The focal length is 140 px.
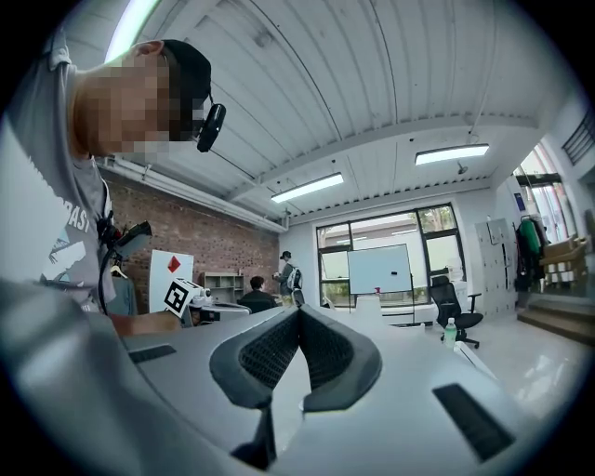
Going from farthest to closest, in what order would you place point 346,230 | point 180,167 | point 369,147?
1. point 346,230
2. point 180,167
3. point 369,147

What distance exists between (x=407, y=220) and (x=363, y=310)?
325.6 cm

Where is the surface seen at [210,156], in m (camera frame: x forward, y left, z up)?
(1.661, 1.260, 1.183)

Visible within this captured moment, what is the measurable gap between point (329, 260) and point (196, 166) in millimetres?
3536

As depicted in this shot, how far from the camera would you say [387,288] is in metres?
2.302

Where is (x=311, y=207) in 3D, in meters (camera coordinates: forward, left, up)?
(3.520, -0.357, 0.786)

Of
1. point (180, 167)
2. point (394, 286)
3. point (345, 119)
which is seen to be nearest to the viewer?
point (345, 119)

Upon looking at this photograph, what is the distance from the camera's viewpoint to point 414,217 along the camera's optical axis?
2741 millimetres

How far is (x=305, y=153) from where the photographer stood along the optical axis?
5.811 feet

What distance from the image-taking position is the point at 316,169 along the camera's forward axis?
83.24 inches

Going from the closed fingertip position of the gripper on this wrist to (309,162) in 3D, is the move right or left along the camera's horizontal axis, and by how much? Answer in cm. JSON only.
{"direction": "right", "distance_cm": 15.4}

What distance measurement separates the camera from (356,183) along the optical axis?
8.080 ft

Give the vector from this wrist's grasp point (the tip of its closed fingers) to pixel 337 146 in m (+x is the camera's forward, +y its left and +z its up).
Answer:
(1.422, -0.505, 1.202)

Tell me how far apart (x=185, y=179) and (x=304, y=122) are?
7.396 ft

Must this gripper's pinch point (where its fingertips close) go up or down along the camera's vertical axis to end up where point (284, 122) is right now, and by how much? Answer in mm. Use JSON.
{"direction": "up", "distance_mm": 1354}

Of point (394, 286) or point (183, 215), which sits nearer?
point (183, 215)

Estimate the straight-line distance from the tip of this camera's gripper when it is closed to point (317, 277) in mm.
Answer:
3604

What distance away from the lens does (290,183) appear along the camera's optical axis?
8.139 feet

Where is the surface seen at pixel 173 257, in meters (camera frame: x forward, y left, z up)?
(1.336, 1.480, -0.221)

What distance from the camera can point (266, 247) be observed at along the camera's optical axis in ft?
12.246

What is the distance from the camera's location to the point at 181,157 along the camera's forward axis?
154.5 centimetres

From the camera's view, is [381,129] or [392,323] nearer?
[381,129]

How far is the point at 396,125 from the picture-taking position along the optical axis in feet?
3.849

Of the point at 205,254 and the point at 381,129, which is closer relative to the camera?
the point at 381,129

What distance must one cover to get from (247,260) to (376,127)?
332.0cm

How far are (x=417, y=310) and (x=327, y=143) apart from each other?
3.474 m

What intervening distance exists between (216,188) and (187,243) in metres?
1.177
